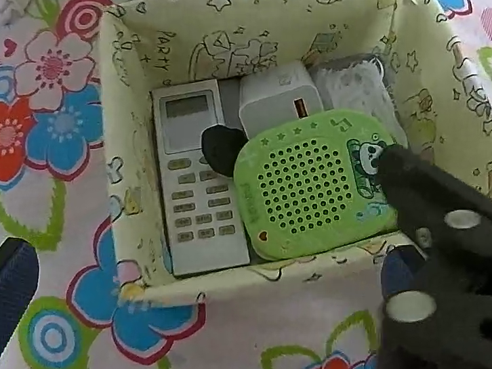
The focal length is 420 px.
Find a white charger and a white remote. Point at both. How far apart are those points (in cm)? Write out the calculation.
White charger: pixel (278, 98), depth ≈ 22.8 cm
White remote: pixel (196, 186), depth ≈ 24.2 cm
Gap in the image plane ≈ 6.8 cm
Depth gap = 24.2 - 22.8 = 1.4 cm
Total distance = √(gap in the image plane² + depth gap²) = √(6.8² + 1.4²) = 6.9 cm
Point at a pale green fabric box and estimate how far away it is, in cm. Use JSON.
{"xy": [129, 166], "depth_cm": 18.2}
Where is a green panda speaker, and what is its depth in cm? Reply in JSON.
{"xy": [305, 186], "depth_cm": 21.5}
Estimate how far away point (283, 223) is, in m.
0.22
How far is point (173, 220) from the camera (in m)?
0.23
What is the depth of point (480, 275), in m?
0.06
